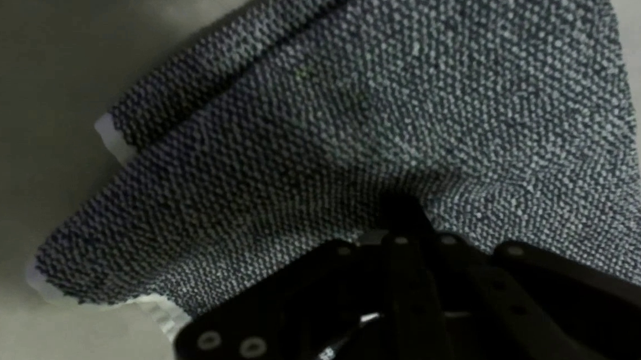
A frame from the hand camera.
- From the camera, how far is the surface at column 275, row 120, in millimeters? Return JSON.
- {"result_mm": 146}
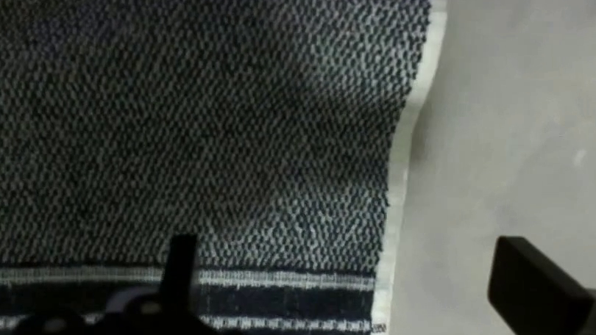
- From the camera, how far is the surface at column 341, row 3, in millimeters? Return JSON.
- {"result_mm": 208}
